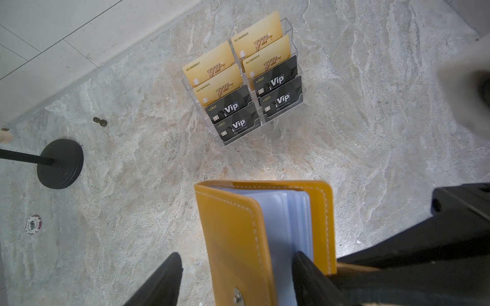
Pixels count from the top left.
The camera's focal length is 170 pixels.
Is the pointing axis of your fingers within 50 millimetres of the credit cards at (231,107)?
yes

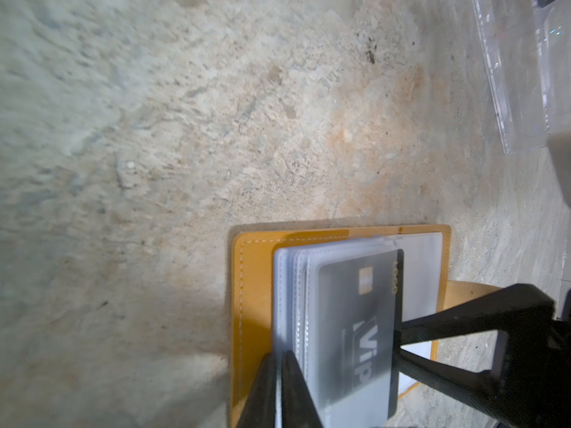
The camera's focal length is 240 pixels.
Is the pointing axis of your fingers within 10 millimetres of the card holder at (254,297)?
no

